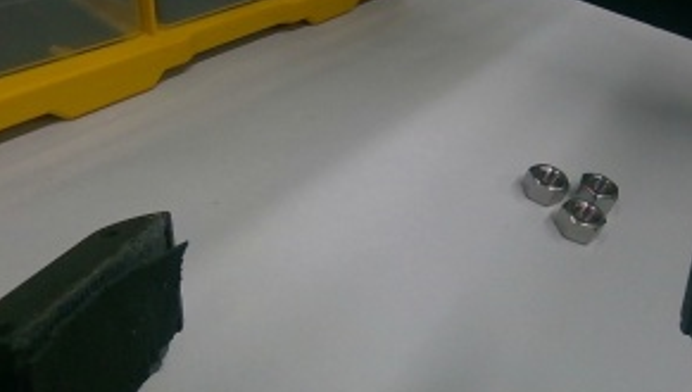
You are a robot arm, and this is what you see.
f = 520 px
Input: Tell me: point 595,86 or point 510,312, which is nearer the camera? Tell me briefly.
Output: Point 510,312, I think.
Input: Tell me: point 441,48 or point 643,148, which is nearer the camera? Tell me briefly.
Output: Point 643,148, I think.
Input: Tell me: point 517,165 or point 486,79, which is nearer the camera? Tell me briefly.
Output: Point 517,165, I think.
